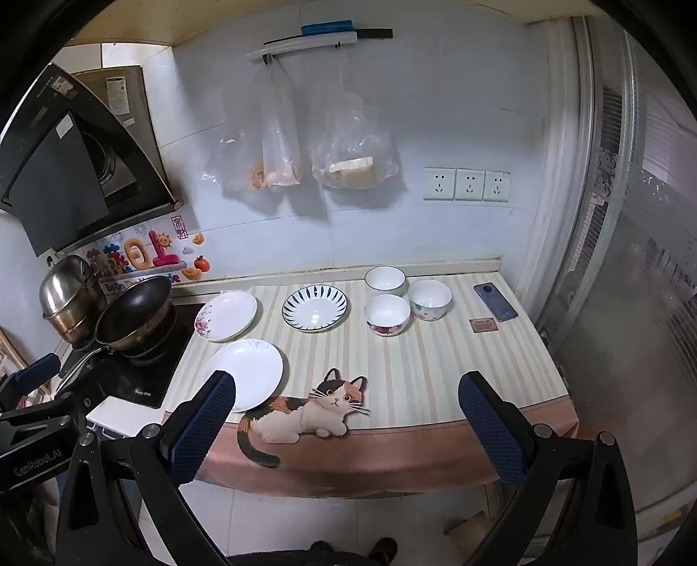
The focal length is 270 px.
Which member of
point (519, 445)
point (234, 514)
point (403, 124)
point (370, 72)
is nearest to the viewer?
point (519, 445)

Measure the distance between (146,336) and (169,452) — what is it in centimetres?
70.7

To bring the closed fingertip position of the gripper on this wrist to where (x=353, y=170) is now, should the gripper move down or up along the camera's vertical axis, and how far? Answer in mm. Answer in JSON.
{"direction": "up", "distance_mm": 310}

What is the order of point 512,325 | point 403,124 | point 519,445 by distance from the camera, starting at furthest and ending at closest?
1. point 512,325
2. point 403,124
3. point 519,445

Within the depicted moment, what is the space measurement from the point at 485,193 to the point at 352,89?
462 millimetres

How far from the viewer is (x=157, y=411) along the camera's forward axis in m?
0.515

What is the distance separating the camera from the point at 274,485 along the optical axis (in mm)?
486

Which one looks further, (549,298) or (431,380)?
(549,298)

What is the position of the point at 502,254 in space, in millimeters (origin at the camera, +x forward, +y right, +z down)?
(794, 521, -138)

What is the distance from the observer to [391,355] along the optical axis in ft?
2.024

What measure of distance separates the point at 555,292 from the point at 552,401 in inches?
13.95

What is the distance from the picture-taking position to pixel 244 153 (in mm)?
523

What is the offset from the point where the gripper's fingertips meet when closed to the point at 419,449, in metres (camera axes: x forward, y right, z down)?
(0.310, 0.135, 0.254)

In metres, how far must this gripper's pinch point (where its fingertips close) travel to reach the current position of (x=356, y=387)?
0.462

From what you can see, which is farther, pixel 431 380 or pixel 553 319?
pixel 553 319

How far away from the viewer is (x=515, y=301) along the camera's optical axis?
2.307 feet

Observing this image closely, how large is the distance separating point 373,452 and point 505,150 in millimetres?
805

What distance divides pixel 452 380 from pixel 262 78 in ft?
2.635

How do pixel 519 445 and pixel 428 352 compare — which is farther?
pixel 428 352

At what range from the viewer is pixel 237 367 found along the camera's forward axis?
24.03 inches

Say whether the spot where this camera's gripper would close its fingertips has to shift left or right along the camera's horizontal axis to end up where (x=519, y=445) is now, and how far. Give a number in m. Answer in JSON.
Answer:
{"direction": "right", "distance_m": 0.053}

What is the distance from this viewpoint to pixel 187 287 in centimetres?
86.4

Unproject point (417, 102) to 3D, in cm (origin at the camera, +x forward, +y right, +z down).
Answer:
(50.9, 16.9, -46.5)

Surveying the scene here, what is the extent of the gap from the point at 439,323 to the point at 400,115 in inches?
21.25

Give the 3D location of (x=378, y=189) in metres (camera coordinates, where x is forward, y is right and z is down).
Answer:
(0.668, 0.083, -0.281)

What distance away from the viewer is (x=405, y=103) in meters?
0.513

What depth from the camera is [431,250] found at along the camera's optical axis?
79.1 cm
